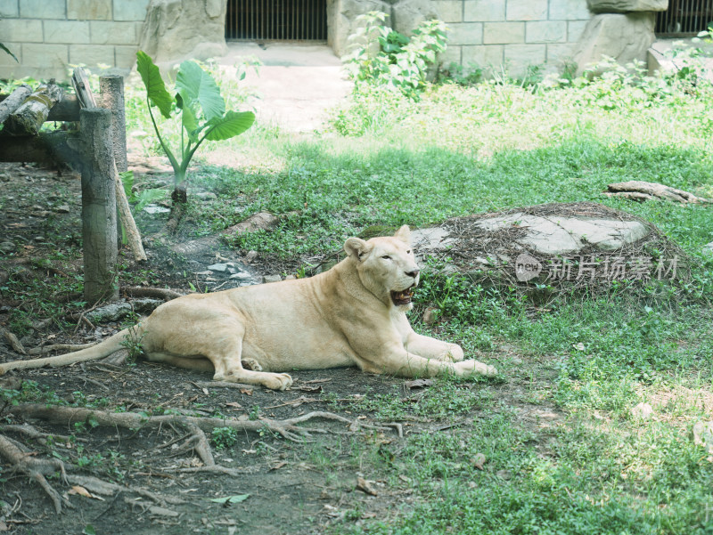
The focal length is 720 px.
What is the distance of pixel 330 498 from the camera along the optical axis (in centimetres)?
372

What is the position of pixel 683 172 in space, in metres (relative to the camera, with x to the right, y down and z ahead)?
(4.76, -1.39, 10.54)

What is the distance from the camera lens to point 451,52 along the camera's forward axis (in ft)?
51.2

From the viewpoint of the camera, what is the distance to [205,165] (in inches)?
425

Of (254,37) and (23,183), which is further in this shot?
(254,37)

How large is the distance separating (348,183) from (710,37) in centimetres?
1002

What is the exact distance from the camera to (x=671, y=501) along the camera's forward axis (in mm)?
3535

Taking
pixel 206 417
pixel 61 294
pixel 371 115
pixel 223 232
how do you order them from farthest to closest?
1. pixel 371 115
2. pixel 223 232
3. pixel 61 294
4. pixel 206 417

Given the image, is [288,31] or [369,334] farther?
[288,31]

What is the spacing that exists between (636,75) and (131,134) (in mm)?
10285

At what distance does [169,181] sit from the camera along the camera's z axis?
10203mm

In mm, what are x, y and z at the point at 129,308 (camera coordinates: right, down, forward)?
(-2088, 377, 6652)

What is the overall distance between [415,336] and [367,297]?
0.52 m

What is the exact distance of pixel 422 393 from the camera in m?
5.04

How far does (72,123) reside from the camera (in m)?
8.01

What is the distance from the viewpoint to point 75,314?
650 centimetres

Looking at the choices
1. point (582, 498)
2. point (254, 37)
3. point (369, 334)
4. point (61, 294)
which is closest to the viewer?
point (582, 498)

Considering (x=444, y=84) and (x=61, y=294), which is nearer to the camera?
(x=61, y=294)

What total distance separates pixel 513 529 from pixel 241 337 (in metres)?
2.78

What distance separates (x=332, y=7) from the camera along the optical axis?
15.7 m

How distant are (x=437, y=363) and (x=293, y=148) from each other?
6990 millimetres

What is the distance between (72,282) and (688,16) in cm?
1489

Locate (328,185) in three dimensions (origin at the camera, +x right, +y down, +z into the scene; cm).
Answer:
(-38, -112, 985)
